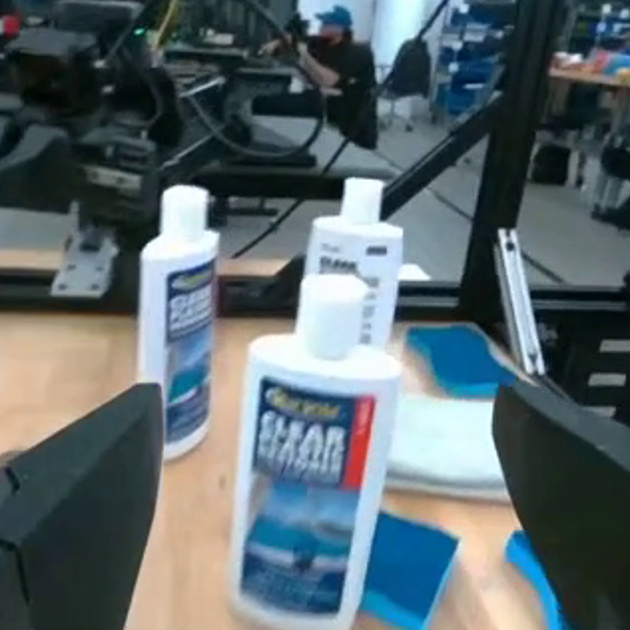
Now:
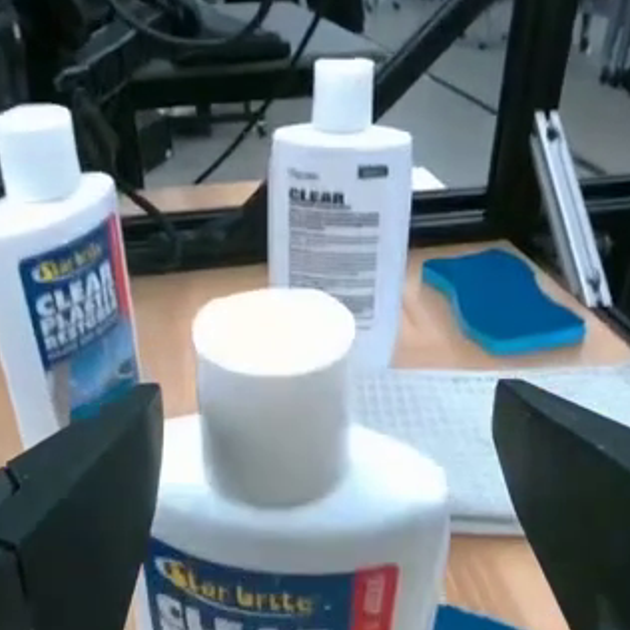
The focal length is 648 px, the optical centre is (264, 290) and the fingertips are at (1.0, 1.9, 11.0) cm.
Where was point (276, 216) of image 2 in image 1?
[309, 274]
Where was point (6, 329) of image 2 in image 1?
[151, 314]
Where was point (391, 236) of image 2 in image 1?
[384, 295]
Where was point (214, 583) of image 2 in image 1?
[294, 400]
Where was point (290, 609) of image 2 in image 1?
[327, 414]
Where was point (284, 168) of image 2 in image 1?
[318, 243]
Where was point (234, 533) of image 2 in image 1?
[309, 371]
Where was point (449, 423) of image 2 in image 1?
[417, 426]
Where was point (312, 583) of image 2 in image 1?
[338, 400]
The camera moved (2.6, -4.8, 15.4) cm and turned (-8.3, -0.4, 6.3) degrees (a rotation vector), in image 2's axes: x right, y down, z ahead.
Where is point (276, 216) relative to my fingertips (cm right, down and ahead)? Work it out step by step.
Match in image 1: (309, 274)
Lens distortion: small
With the camera's turn undone = (309, 274) rotated by (8.3, 0.4, -6.3) degrees = (307, 174)
Parallax in y = 174 - 216 = -42 px
Pixels from centre = 174 - 290 = -116 px
Depth = (focal length * move down - pixels from centre * move ahead) / parallax = (648 * (-4.8) - (-116) * 15.4) / (-42) = (-3110.4 - (-1786.4)) / (-42) = -1324 / (-42) = 31.5 cm
Right of the camera = (x - centre x) * depth / focal length = (276 - 264) * 31.5 / 648 = 0.6 cm
Down from the camera = (y - centre y) * depth / focal length = (216 - 290) * 31.5 / 648 = -3.6 cm
From the fingertips = (right, down, depth) - fingertips = (0.6, -3.6, 31.5) - (1.0, 1.9, 11.0) = (-0.4, -5.5, 20.5) cm
Between the fingers? no
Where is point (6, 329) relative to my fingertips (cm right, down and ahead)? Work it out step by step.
Match in image 1: (151, 314)
Lens distortion: small
With the camera's turn undone = (151, 314) rotated by (8.3, 0.4, -6.3) degrees = (153, 232)
Parallax in x = 153 - 6 = 147 px
Pixels from centre = 153 - 264 = -111 px
Depth = (focal length * move right - pixels from centre * move ahead) / parallax = (648 * 2.6 - (-111) * 15.4) / 147 = (1684.8 - (-1709.4)) / 147 = 3394.2 / 147 = 23.1 cm
Right of the camera = (x - centre x) * depth / focal length = (6 - 264) * 23.1 / 648 = -9.2 cm
Down from the camera = (y - centre y) * depth / focal length = (329 - 290) * 23.1 / 648 = 1.4 cm
From the fingertips = (right, down, depth) - fingertips = (-9.2, 1.4, 23.1) - (1.0, 1.9, 11.0) = (-10.2, -0.5, 12.1) cm
Between the fingers? no
